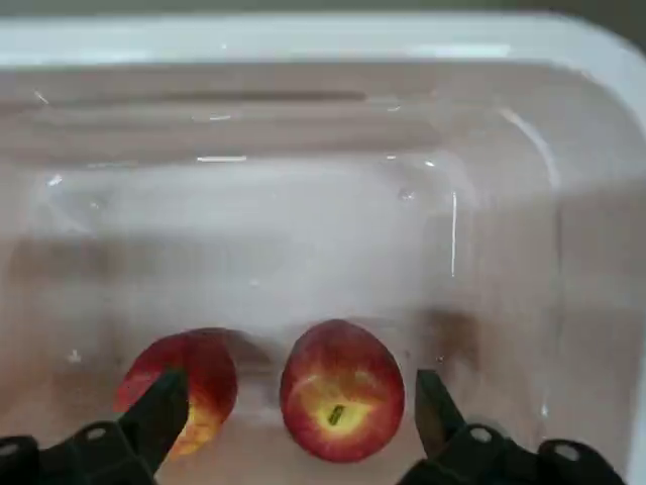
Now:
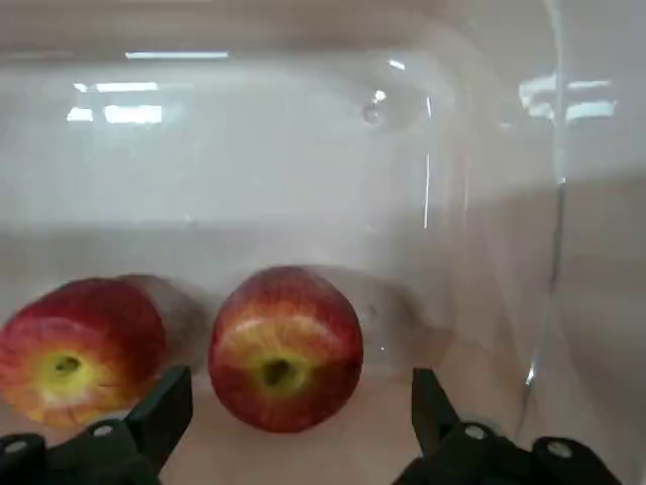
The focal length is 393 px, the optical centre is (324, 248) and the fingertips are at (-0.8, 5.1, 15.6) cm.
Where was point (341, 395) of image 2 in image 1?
[389, 431]
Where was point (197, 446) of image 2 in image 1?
[270, 472]
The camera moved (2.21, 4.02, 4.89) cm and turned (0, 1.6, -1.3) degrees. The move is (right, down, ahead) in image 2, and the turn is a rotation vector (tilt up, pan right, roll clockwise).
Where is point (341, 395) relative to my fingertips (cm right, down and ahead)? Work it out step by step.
In image 1: (389, 431)
Lens distortion: small
Without the rotation = (389, 431) rotated by (0, -1.6, 1.3) degrees = (374, 432)
Disparity in y = 432 - 395 = 37 px
Pixels from centre = 432 - 248 = 184 px
Depth = (focal length × move down - pixels from centre × move ahead) / disparity = (393 × 4.02 - 184 × 4.89) / 37 = (1579.86 - 899.76) / 37 = 680.1 / 37 = 18.4 cm
Right of the camera = (x - centre x) × depth / focal length = (341 - 324) × 18.4 / 393 = 0.8 cm
Down from the camera = (y - centre y) × depth / focal length = (395 - 248) × 18.4 / 393 = 6.9 cm
Offset = (right, down, depth) - fingertips = (0.8, 6.9, 18.4) - (-0.8, 5.1, 15.6) = (1.6, 1.8, 2.8) cm
Between the fingers? no
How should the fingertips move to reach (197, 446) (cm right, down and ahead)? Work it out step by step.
In image 1: (270, 472)
Lens distortion: small
Without the rotation = (270, 472) rotated by (0, -1.6, 1.3) degrees = (254, 472)
Disparity in x = 254 - 197 = 57 px
Pixels from centre = 254 - 324 = -70 px
Depth = (focal length × move right - pixels from centre × move ahead) / disparity = (393 × 2.21 - (-70) × 4.89) / 57 = (868.53 - (-342.3)) / 57 = 1210.83 / 57 = 21.2 cm
Right of the camera = (x - centre x) × depth / focal length = (197 - 324) × 21.2 / 393 = -6.9 cm
Down from the camera = (y - centre y) × depth / focal length = (446 - 248) × 21.2 / 393 = 10.7 cm
Offset = (right, down, depth) - fingertips = (-6.9, 10.7, 21.2) - (-0.8, 5.1, 15.6) = (-6.1, 5.6, 5.6) cm
Between the fingers? no
